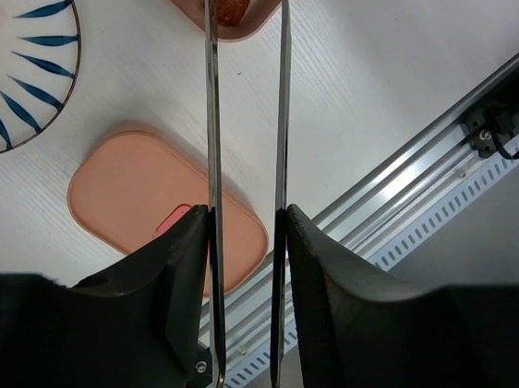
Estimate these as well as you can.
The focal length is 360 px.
### The striped plate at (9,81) — left of the gripper or not?
yes

### What's the along-axis gap between the gripper tips and the striped plate? Don't use digits.
sixteen centimetres

